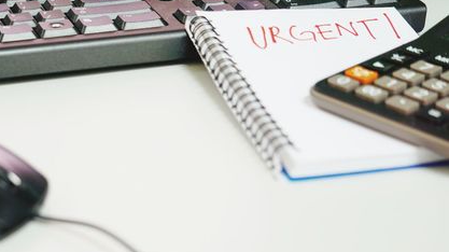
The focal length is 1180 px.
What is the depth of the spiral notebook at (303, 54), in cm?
55.2
